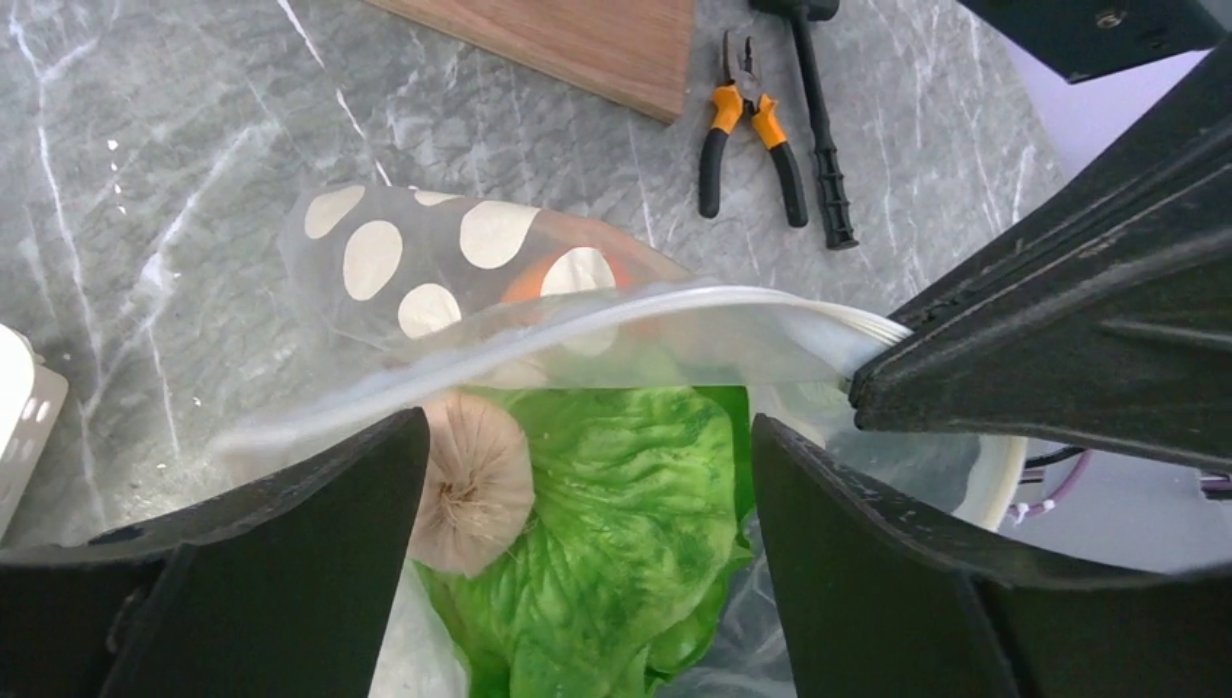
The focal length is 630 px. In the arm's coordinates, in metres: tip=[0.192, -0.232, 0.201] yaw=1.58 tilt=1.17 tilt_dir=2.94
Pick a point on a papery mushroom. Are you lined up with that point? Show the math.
Papery mushroom: at (472, 487)
Where the gripper would land if lowered straight down: (522, 442)
Gap right in the picture ≈ -0.013 m
Gap up in the picture ≈ -0.014 m
Picture right, in the arm's axes = (cos(yaw), sin(yaw)) = (cos(1.58), sin(1.58)) = (-0.009, 1.000)
Picture up, in the arm's axes = (-sin(yaw), cos(yaw)) = (-1.000, -0.009)
Move = gap right * picture right + gap up * picture up = -0.013 * (-0.009, 1.000) + (-0.014) * (-1.000, -0.009) = (0.014, -0.013) m
Goal = tip + move = (0.192, -0.232) + (0.014, -0.013) = (0.206, -0.245) m
Distance to move = sqrt(0.014^2 + (-0.013)^2) = 0.019 m
Lined up (within 0.02 m)? 0.019 < 0.02, so yes
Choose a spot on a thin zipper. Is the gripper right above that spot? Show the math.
Thin zipper: at (698, 306)
Where the gripper would land if lowered straight down: (522, 442)
Gap right in the picture ≈ -0.007 m, ignoring height (the point only appears right of the landing spot because of the viewpoint)
Gap up in the picture ≈ 0.013 m
Picture right, in the arm's axes = (cos(yaw), sin(yaw)) = (cos(1.58), sin(1.58)) = (-0.009, 1.000)
Picture up, in the arm's axes = (-sin(yaw), cos(yaw)) = (-1.000, -0.009)
Move = gap right * picture right + gap up * picture up = -0.007 * (-0.009, 1.000) + 0.013 * (-1.000, -0.009) = (-0.013, -0.007) m
Goal = tip + move = (0.192, -0.232) + (-0.013, -0.007) = (0.179, -0.239) m
Distance to move = sqrt((-0.013)^2 + (-0.007)^2) = 0.015 m
Lined up (within 0.02 m)? 0.015 < 0.02, so yes
